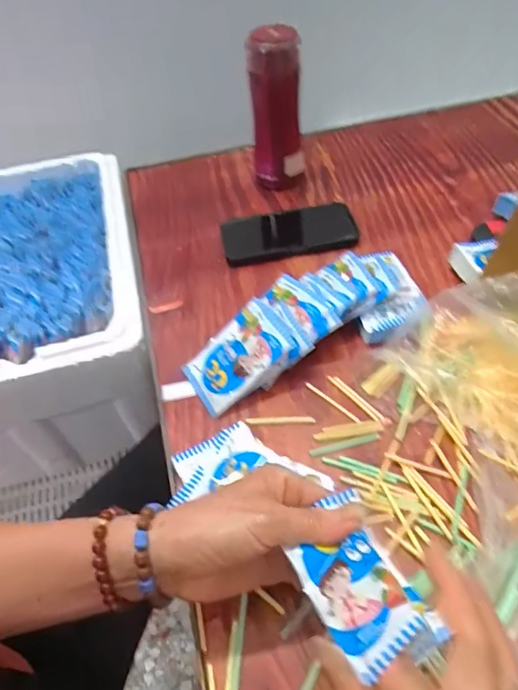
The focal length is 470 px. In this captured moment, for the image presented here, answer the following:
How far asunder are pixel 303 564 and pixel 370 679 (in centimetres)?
6.5

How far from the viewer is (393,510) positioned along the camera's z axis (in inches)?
14.30

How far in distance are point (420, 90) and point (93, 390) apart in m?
0.88

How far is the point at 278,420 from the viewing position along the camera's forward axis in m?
0.43

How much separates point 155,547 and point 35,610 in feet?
0.28

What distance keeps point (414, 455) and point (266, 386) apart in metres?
0.15

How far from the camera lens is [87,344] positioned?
0.49 m

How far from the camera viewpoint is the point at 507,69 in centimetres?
97.6

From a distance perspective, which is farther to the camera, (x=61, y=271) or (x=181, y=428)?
(x=61, y=271)

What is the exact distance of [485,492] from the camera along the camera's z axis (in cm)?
35.4

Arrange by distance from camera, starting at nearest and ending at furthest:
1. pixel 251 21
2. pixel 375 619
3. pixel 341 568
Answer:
pixel 375 619, pixel 341 568, pixel 251 21

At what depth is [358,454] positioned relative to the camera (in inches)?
15.87

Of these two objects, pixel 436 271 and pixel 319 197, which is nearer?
pixel 436 271

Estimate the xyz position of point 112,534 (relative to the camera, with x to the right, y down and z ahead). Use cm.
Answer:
(-8.5, 11.1, 27.2)

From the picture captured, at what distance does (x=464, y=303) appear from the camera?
41.0 cm

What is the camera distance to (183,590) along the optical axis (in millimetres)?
270

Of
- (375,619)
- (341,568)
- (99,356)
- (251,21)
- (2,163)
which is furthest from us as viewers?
(251,21)

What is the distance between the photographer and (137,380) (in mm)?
536

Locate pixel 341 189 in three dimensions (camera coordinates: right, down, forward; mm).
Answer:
(115, -216, 648)

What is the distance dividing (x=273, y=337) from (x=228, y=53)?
1.226ft

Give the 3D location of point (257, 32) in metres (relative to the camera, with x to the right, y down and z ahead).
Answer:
(-0.001, -0.365, 0.544)

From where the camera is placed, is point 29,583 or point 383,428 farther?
point 383,428

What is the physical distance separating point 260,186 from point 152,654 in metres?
0.84
